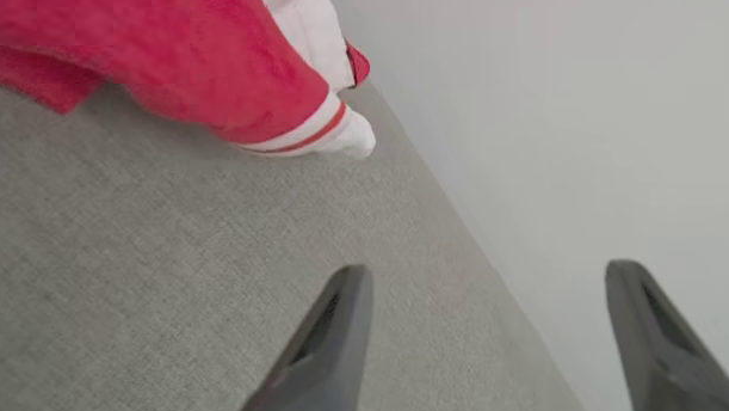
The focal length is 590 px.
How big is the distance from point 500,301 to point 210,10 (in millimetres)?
319

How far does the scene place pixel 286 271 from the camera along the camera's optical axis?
0.256m

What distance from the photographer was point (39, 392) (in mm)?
171

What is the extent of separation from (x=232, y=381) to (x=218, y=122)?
0.088 meters

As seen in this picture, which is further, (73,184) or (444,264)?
(444,264)

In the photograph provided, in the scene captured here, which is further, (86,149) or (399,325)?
(399,325)

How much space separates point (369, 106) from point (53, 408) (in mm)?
266

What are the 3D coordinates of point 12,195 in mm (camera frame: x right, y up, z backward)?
(-97, 3, -186)

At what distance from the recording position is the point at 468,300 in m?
0.384

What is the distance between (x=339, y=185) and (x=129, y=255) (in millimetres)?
128

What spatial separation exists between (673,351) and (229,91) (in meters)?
0.151

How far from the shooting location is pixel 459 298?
1.234 ft

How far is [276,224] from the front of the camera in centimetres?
26.3

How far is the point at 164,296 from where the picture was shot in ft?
0.684

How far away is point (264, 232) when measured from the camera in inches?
10.04

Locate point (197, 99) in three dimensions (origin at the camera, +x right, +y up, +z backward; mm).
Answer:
(-48, 31, -186)

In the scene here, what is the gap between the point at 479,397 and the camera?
13.48 inches

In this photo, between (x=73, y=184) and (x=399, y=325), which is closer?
(x=73, y=184)

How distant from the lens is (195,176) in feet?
0.785

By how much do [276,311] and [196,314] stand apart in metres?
0.036

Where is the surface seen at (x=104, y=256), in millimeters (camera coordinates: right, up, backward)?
(-78, -15, -200)
